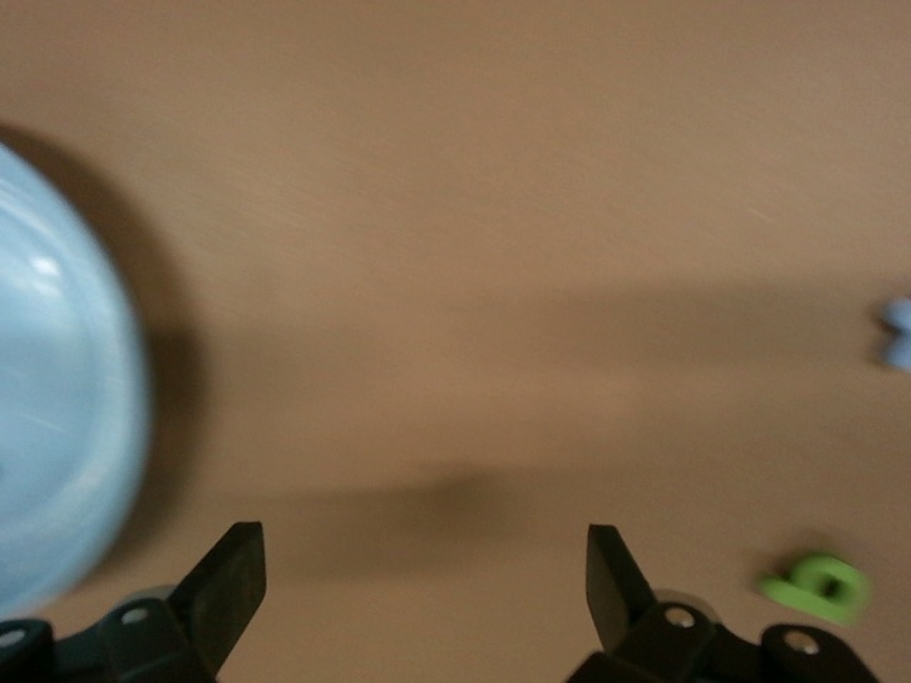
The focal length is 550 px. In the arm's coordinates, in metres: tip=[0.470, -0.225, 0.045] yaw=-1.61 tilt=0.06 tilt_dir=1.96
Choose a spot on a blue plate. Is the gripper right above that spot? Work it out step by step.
Blue plate: at (74, 387)
Going straight down, the gripper lands at: (441, 490)
Gap right in the image ≈ -0.143 m
Gap up in the image ≈ 0.043 m
Image right, in the arm's axes = (cos(yaw), sin(yaw)) = (cos(-1.61), sin(-1.61)) = (-0.039, -0.999)
Image up, in the arm's axes = (-sin(yaw), cos(yaw)) = (0.999, -0.039)
Move = gap right * image right + gap up * image up = -0.143 * (-0.039, -0.999) + 0.043 * (0.999, -0.039) = (0.049, 0.141) m
Target = tip + move = (0.470, -0.225) + (0.049, 0.141) = (0.519, -0.084) m
Length of the move = sqrt(0.049^2 + 0.141^2) = 0.149 m
Lined up (within 0.02 m)? 0.149 >= 0.02, so no
